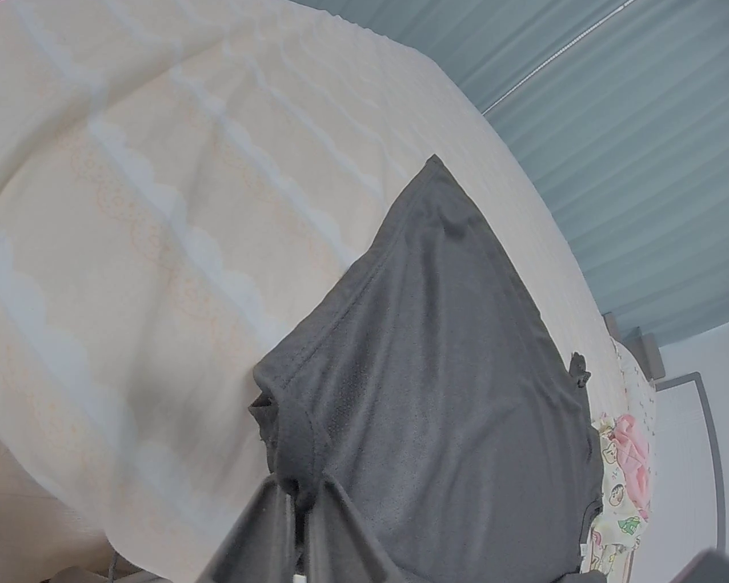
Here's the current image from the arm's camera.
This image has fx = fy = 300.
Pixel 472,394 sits 21.3 centimeters from the camera.
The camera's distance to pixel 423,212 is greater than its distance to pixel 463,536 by 11.5 centimeters.
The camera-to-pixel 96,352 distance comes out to 7.8 centimeters.
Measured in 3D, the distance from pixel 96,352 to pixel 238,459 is 6.9 centimeters.
